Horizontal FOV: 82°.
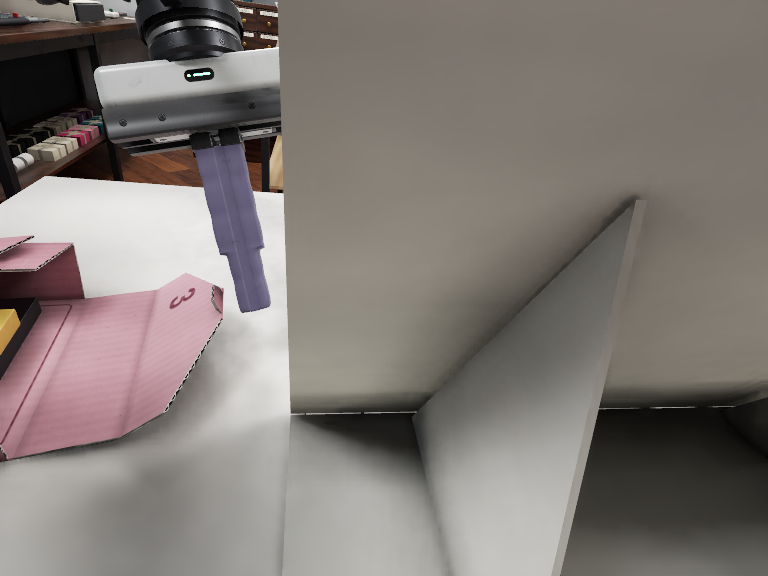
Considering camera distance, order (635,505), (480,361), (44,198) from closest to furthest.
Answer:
(480,361) → (635,505) → (44,198)

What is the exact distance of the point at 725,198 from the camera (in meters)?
0.11

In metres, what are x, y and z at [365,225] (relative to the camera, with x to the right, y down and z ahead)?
(-0.005, -0.016, 0.114)

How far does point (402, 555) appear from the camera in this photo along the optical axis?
0.23 metres

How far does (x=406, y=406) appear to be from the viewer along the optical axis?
0.30 m

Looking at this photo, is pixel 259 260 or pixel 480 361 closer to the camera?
pixel 480 361

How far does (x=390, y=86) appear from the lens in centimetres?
7.8

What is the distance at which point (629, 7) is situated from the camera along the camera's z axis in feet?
0.22

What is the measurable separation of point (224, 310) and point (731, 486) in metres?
0.40

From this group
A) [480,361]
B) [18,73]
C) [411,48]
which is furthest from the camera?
[18,73]

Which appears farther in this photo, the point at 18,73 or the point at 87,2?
the point at 18,73

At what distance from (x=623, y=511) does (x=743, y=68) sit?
26.7cm

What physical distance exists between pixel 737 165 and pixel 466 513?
0.17m

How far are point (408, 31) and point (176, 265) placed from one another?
430mm

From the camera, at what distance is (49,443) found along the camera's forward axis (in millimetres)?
257

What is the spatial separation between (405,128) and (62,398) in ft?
1.01

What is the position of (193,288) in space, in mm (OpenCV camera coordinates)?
(-154, 0, 361)

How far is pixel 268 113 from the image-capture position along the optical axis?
1.010 feet

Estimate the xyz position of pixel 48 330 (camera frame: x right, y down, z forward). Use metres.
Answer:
(-0.255, 0.032, 0.339)

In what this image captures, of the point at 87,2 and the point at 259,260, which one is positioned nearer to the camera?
the point at 259,260

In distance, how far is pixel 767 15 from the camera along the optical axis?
0.230 ft

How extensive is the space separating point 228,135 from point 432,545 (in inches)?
11.34

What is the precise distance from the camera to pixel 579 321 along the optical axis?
0.414ft
